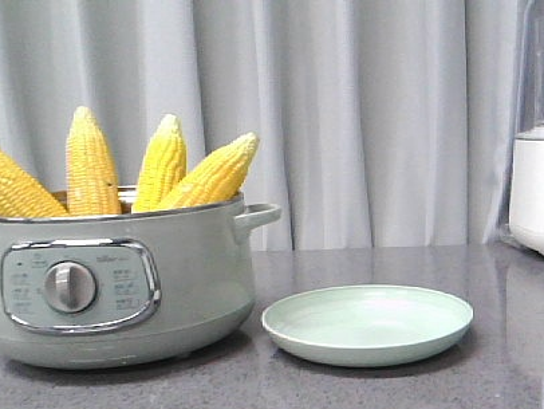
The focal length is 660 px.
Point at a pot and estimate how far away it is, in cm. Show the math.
Location: (102, 291)
Opposite edges: (111, 215), (117, 365)
Span in the image = √((117 − 111)² + (365 − 215)²) = 150 px
Actual span ≈ 12.4 cm
Distance = focal length × actual span / span in the image = 660 × 12.4 / 150 = 54.6 cm
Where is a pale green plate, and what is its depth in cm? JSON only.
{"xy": [367, 325], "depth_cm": 3.5}
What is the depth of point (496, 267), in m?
0.915
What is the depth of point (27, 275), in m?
0.524
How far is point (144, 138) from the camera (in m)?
1.027
